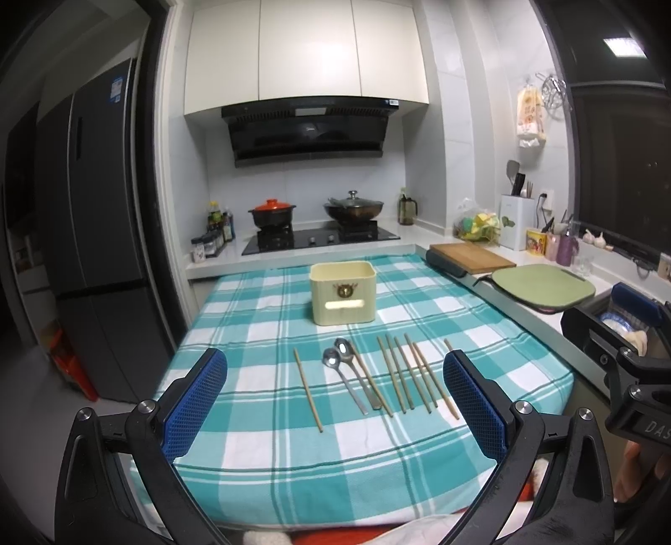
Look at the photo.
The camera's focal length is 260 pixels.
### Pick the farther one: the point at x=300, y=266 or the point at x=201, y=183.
the point at x=201, y=183

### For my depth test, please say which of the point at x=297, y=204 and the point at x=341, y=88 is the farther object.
the point at x=297, y=204

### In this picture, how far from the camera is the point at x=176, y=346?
1020 millimetres

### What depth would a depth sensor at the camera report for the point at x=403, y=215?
1541 millimetres

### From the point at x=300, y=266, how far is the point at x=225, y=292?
330 millimetres

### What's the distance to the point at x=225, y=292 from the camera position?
862 millimetres

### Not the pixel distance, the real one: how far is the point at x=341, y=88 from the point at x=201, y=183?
895 millimetres

